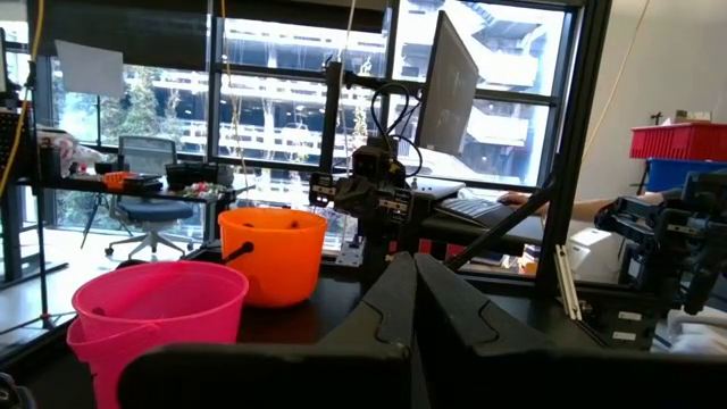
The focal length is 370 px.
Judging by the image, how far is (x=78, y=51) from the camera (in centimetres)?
284.9

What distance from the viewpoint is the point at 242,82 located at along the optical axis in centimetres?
331.3

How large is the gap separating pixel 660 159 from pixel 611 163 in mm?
1034

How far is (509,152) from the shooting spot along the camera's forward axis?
3.375 meters

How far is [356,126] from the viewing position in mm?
3184

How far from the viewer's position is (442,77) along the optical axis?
1.105m

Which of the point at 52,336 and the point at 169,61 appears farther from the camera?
the point at 169,61

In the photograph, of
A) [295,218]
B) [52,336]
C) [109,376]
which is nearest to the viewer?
[109,376]

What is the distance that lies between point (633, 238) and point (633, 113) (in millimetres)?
2881

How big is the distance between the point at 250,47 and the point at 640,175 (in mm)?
3520

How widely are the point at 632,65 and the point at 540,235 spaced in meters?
2.866

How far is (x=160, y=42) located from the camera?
3.112 metres

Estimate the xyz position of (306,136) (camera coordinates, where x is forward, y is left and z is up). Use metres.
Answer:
(3.409, 0.561, 0.659)

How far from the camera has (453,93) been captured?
1.244 meters

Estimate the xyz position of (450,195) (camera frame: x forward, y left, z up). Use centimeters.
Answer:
(131.6, -29.9, 4.3)

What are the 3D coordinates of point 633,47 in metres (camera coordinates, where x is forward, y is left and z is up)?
(2.927, -2.145, 1.295)

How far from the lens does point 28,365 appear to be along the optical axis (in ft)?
1.252

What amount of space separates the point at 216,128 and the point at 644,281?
337.3 centimetres

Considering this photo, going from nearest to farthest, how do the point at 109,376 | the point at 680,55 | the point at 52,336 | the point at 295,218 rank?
the point at 109,376
the point at 52,336
the point at 295,218
the point at 680,55

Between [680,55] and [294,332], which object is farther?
[680,55]

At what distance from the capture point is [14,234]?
7.828ft

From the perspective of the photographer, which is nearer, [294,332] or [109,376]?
[109,376]

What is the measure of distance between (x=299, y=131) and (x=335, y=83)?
2263mm
